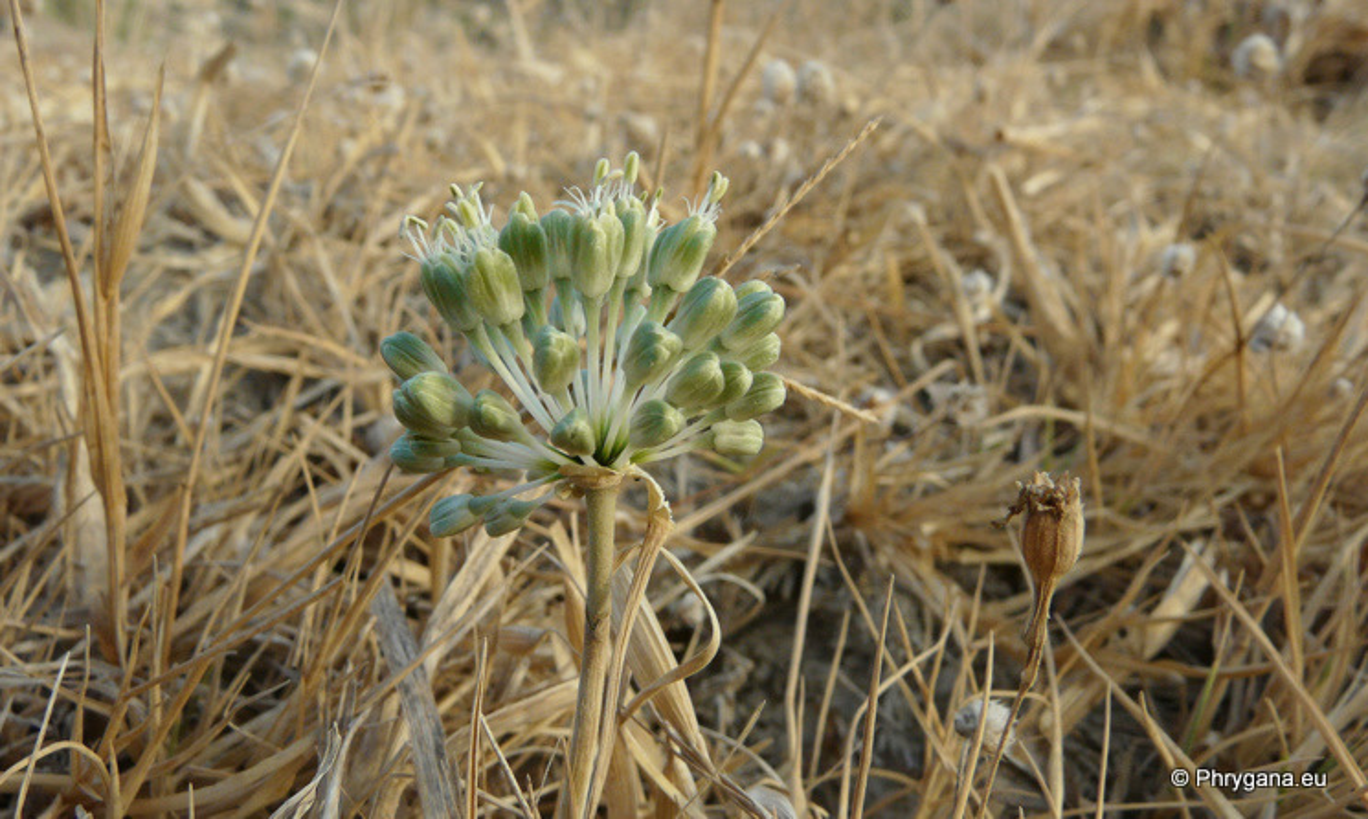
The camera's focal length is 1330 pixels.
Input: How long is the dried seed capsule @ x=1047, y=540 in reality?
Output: 1.9 cm
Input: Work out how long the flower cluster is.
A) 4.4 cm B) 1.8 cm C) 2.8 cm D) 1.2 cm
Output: A)
